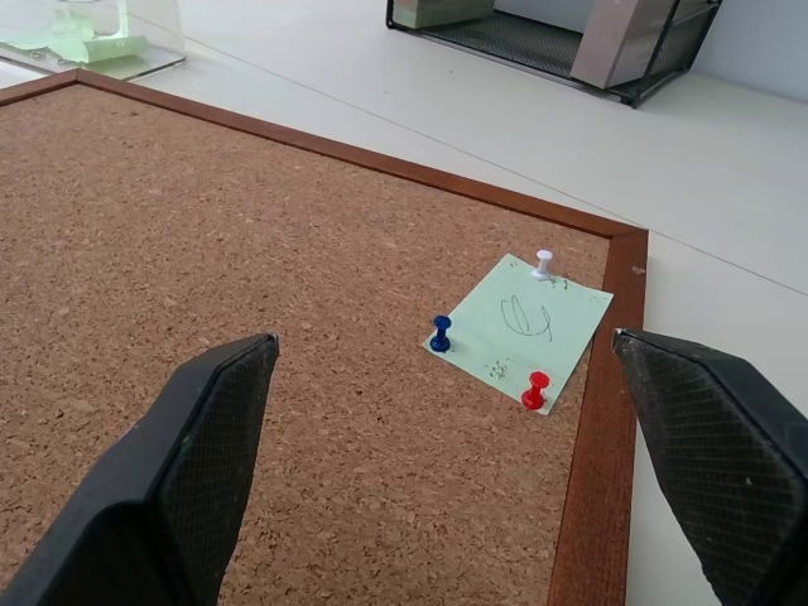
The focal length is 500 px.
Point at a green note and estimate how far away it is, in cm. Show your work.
Pixel: (520, 325)
Edge pixels: (468, 294), (580, 356)
Span in the image = sqrt((580 - 468)^2 + (356 - 294)^2) = 128 px
Physical span: about 5.0 cm
Depth = focal length * physical span / span in the image = 500 * 5.0 / 128 = 19.5 cm
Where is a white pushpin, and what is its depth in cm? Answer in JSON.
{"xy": [546, 255], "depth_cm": 21.5}
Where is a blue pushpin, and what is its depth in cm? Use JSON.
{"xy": [438, 344], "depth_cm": 18.1}
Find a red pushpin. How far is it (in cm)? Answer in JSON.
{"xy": [532, 398], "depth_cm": 16.6}
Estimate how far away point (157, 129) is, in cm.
29.2
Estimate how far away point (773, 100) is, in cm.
50.9
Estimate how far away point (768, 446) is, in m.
0.062
